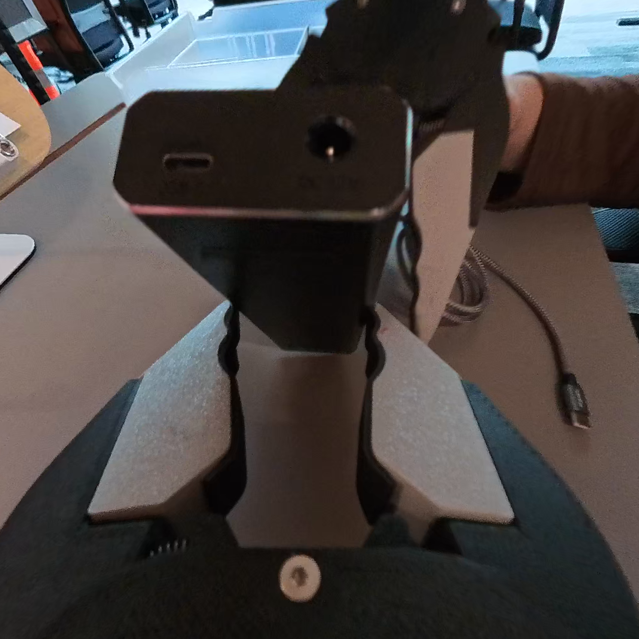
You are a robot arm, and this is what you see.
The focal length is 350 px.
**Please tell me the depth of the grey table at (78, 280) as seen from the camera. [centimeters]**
Close to 27.9 cm.

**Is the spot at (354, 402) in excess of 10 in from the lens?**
no

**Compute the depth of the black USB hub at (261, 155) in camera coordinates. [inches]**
About 2.3 in from the camera.

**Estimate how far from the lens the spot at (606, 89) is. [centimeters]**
I'd say 26.2 cm.

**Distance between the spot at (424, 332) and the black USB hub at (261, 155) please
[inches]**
The distance is about 5.1 in.

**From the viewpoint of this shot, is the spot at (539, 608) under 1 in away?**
no

